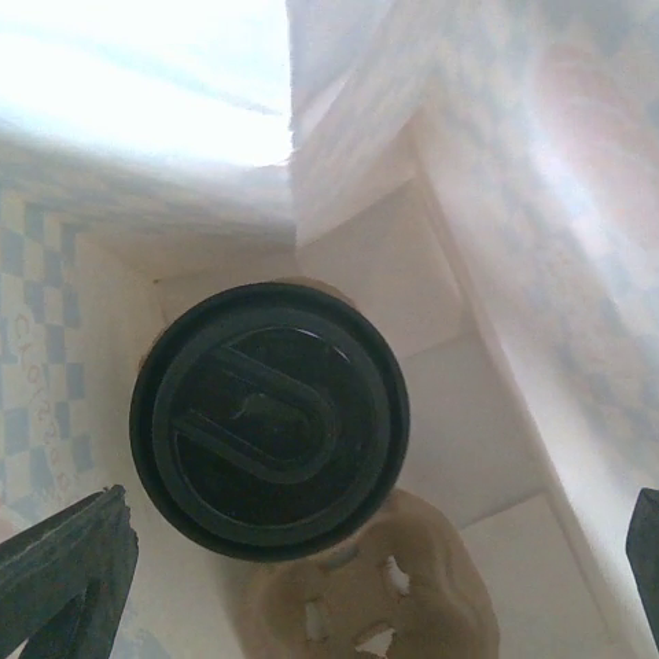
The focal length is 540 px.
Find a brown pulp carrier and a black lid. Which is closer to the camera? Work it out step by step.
Brown pulp carrier: pixel (386, 604), depth ≈ 27.7 cm
Black lid: pixel (269, 419), depth ≈ 16.6 cm
Compare the depths: 16.6 < 27.7
Closer to the camera: black lid
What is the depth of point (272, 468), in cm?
16.1
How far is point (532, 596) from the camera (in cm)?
29.0
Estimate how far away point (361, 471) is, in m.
0.169
